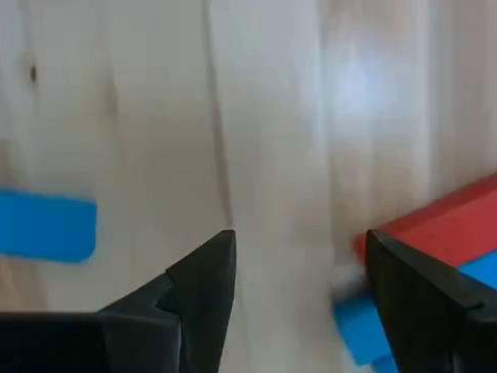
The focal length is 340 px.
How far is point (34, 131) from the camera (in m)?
0.148
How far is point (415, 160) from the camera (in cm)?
14.6
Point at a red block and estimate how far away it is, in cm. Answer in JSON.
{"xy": [459, 222], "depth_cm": 13.5}
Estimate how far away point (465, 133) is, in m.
0.143
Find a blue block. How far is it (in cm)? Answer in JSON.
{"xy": [8, 222], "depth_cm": 14.1}
